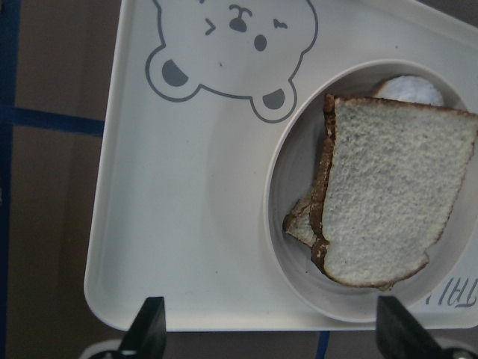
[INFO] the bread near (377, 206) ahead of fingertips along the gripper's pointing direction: 8.2 cm
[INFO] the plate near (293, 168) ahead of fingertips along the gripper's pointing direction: 9.6 cm
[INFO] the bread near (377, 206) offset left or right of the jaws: Right by 8.1 cm
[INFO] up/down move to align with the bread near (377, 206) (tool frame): Up by 3.1 cm
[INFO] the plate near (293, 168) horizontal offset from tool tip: Right by 2.4 cm
